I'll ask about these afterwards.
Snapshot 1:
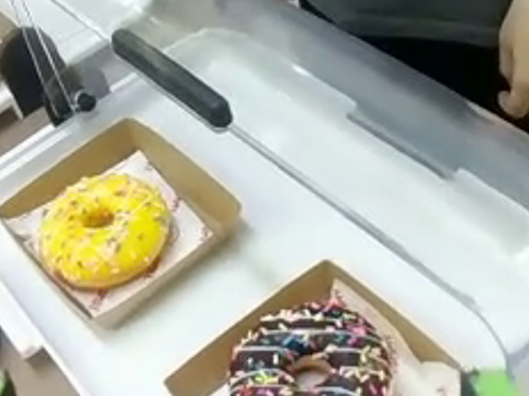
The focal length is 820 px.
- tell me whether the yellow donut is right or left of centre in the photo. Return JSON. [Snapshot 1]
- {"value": "left"}
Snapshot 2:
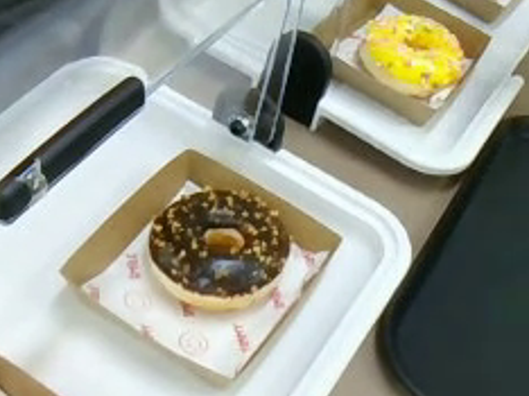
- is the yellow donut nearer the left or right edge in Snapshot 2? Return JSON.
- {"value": "right"}
